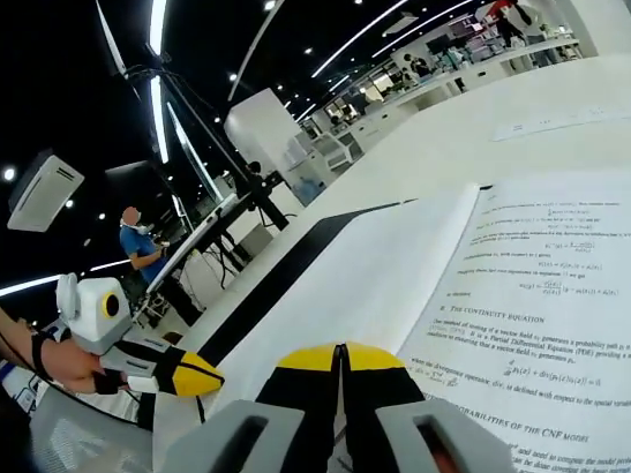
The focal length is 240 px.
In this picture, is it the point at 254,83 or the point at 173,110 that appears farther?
the point at 254,83

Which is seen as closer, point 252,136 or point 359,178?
point 359,178

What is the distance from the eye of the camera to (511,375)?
0.059 m

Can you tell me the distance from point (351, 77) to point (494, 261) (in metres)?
6.093

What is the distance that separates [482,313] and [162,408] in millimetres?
395

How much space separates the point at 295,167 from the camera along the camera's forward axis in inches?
165.85

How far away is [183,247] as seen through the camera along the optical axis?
16.45 inches

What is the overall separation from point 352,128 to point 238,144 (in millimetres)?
2892

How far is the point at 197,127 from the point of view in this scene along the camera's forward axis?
0.546m

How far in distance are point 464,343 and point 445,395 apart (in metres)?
0.026

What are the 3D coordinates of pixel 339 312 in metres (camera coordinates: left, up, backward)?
(-0.018, -0.057, -0.178)

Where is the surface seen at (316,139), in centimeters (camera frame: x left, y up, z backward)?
(0.0, 135.9, -321.9)

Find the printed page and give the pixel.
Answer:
[557, 292]

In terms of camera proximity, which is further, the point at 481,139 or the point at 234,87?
the point at 234,87

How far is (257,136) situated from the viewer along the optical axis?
165.80 inches

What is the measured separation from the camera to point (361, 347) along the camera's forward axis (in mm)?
101

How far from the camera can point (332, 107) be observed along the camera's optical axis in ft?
16.148

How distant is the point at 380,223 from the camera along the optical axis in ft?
0.849
